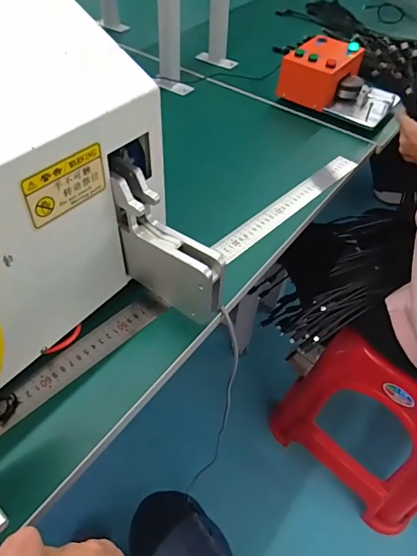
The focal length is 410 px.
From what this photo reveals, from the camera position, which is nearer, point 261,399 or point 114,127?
point 114,127

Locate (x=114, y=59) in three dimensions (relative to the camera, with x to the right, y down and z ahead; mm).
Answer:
(-85, -197, 371)

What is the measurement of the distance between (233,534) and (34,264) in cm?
110.3

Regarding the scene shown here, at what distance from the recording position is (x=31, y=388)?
1.413 ft

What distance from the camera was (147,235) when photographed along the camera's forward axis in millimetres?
423

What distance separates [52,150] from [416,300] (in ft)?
1.919

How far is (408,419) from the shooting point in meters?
0.782

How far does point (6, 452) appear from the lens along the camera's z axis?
38.8 cm

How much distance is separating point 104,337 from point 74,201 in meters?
0.172

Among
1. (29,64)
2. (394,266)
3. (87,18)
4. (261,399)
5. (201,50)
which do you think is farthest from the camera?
(261,399)

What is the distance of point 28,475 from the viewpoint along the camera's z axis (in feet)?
1.243

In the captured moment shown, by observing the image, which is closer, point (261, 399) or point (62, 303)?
point (62, 303)

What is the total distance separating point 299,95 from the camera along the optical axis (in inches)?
32.33

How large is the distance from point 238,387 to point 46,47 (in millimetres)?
1021

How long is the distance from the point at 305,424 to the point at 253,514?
0.333 metres

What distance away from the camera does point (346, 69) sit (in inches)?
31.35

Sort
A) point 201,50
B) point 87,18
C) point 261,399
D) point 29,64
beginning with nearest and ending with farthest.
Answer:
1. point 29,64
2. point 87,18
3. point 201,50
4. point 261,399

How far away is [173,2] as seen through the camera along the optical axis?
2.565 ft

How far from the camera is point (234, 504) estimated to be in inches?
46.41

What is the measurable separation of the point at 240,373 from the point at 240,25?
3.261ft

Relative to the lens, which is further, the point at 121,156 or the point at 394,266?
the point at 394,266

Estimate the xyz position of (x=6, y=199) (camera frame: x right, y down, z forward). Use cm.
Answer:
(-15.2, -5.9, 31.0)

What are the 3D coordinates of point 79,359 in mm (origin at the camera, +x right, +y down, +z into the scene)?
(-142, 90, 454)
